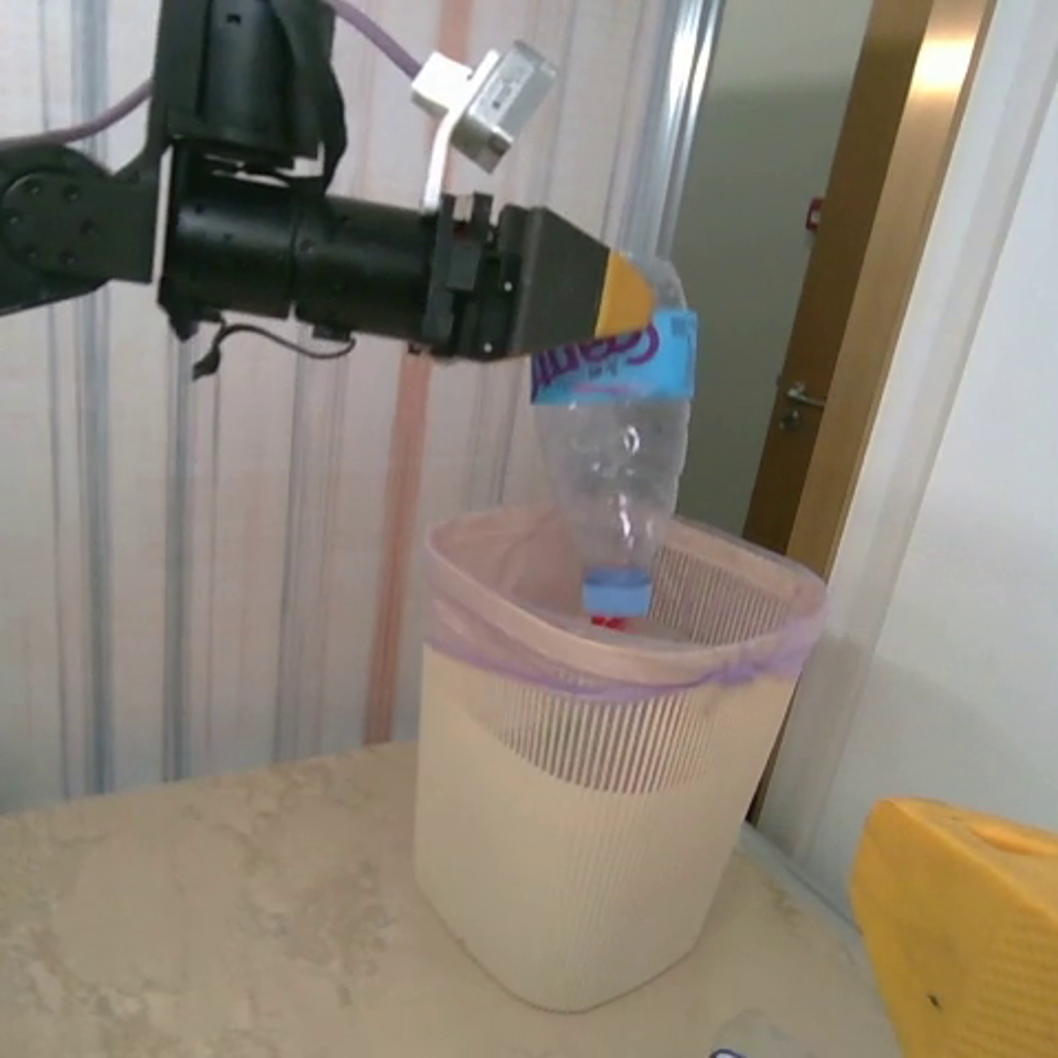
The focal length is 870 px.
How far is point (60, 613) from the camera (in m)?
0.783
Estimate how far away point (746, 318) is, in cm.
238.4
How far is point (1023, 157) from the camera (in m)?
0.646
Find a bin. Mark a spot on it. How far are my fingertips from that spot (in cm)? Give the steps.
Where the fingertips would meet: at (415, 836), depth ≈ 9.4 cm
Bin: at (591, 871), depth ≈ 55.2 cm
Forward = object depth - fingertip depth = 55.2 - 9.4 = 45.8 cm
Right of the fingertips ≈ 11.6 cm
Down from the fingertips ≈ 18.8 cm
Straight-line distance = √(forward² + right² + down²) = √(45.8² + 11.6² + 18.8²) = 50.8 cm
